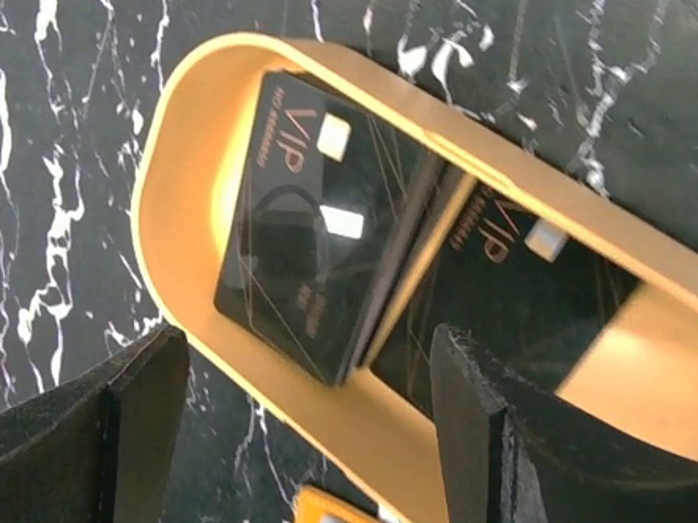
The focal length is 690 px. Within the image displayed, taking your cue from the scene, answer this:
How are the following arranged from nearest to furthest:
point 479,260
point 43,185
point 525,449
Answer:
point 525,449, point 479,260, point 43,185

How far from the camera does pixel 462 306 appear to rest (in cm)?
21.2

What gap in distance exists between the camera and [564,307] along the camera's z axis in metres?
0.195

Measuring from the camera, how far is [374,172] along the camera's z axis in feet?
0.627

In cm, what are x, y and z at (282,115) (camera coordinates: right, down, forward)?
(-2.0, -4.3, 20.2)

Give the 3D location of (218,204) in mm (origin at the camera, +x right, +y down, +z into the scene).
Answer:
(-46, -20, 240)

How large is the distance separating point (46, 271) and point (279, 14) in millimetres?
186

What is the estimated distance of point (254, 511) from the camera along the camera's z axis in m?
0.296

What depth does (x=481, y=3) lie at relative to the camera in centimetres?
19.4

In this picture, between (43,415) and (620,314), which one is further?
(620,314)

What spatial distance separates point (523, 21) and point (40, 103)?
8.71 inches

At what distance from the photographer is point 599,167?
18.8 centimetres

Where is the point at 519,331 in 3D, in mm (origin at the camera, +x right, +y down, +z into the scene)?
(51, 21, 204)

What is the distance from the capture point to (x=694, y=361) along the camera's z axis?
0.181 metres

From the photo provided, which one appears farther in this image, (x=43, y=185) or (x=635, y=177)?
(x=43, y=185)

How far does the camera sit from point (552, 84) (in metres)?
0.189

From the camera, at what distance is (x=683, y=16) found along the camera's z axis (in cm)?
16.9

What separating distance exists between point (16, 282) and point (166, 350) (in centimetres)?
26.2

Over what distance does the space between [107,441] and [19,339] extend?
30.3 cm

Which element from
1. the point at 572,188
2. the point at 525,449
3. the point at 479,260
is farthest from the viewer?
the point at 479,260

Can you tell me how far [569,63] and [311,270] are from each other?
0.310 feet

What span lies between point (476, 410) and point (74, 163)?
257mm
